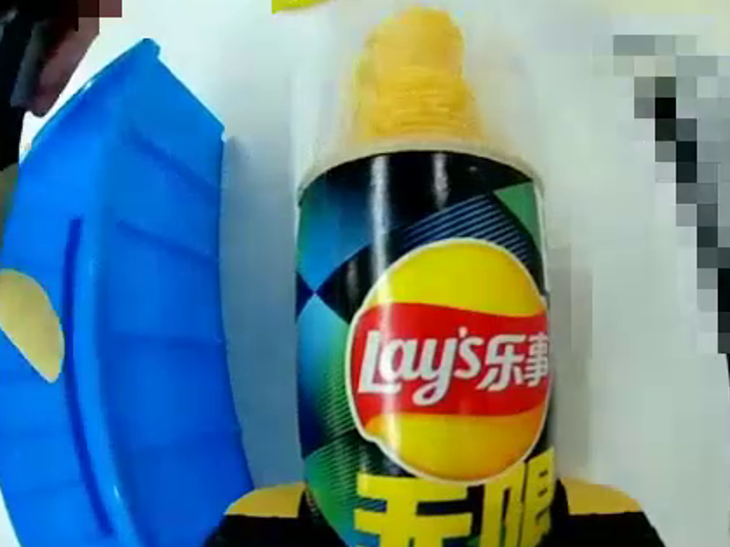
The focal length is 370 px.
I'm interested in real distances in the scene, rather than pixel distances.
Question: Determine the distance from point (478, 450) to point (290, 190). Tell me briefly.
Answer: ~0.13 metres

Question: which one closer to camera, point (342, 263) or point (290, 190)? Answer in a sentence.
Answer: The nearer one is point (342, 263).

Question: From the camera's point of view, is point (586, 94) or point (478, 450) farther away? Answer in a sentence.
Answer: I think point (586, 94).

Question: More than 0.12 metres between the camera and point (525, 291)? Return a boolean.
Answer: False

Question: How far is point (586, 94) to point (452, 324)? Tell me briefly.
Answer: Roughly 0.14 metres.

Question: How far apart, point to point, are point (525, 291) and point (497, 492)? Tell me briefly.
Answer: approx 0.04 metres

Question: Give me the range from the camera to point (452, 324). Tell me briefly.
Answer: Roughly 0.06 metres from the viewpoint.

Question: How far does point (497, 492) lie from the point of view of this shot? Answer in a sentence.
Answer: It's about 0.06 metres away.

